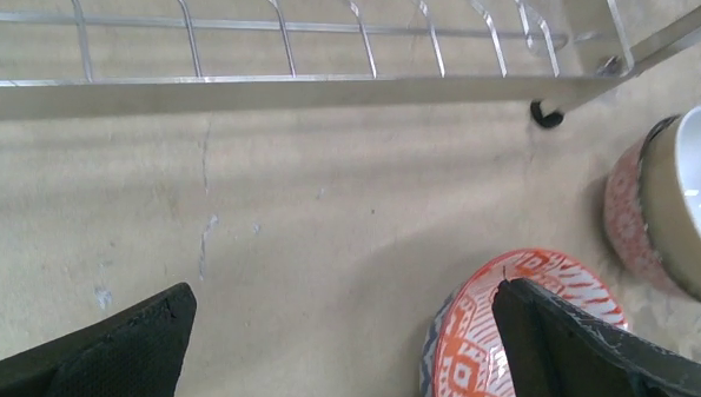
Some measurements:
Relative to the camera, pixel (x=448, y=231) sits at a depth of 282 mm.
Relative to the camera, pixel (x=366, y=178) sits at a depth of 272 mm.
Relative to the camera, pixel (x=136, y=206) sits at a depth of 227 mm.
